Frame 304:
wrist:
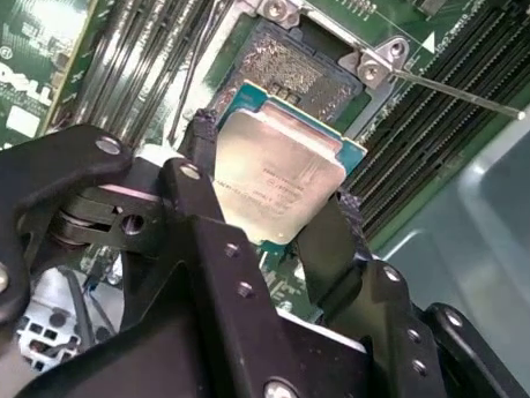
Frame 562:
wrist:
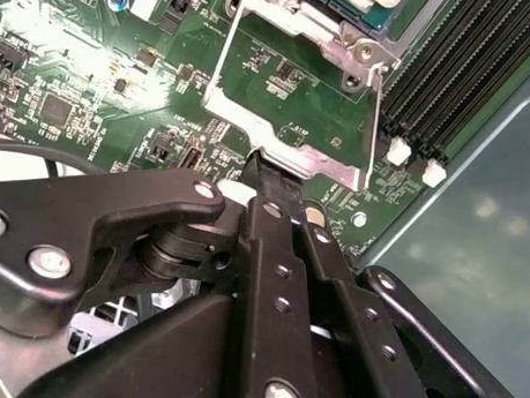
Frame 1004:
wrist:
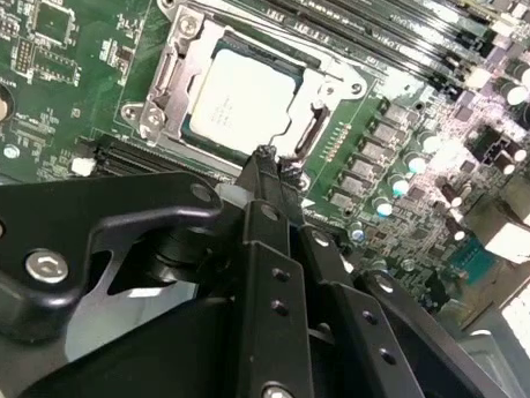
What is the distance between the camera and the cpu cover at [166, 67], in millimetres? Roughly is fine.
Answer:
206 mm.
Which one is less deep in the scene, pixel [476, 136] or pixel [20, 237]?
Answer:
Pixel [20, 237].
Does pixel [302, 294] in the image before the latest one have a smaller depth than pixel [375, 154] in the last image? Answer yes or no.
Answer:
Yes.
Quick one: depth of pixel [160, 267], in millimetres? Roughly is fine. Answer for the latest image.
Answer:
105 mm.
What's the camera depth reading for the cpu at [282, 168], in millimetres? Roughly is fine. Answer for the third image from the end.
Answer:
145 mm.
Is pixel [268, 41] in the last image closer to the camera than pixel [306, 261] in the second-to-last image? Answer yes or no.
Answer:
No.
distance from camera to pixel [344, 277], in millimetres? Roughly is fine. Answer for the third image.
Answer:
112 mm.
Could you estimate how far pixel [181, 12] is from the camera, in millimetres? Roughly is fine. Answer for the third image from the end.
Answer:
179 mm.
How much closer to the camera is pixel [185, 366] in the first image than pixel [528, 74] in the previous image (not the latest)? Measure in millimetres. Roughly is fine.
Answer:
132 mm.
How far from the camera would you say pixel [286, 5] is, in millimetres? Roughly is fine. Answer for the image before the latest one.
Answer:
172 mm.
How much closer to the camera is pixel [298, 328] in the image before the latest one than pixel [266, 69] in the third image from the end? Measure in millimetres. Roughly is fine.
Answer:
112 mm.
